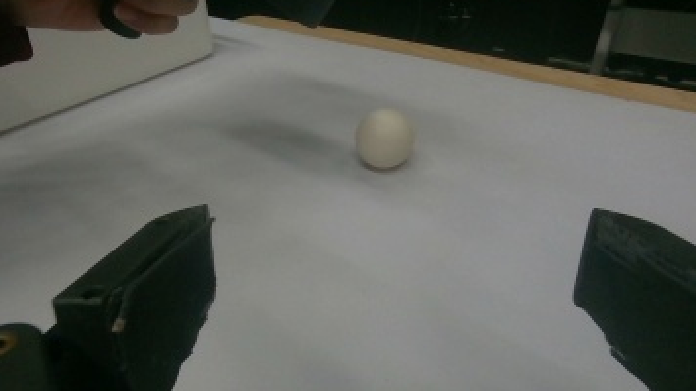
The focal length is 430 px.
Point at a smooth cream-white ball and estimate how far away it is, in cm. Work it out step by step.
Position in the image: (384, 134)
Edges: (385, 109), (385, 167)
Apparent size = 167 - 109 = 58 px
True size ≈ 3.9 cm
Depth = focal length × true size / apparent size = 430 × 3.9 / 58 = 28.9 cm
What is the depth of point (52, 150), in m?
0.346
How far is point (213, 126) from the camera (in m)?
0.362
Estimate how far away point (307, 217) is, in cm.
26.1
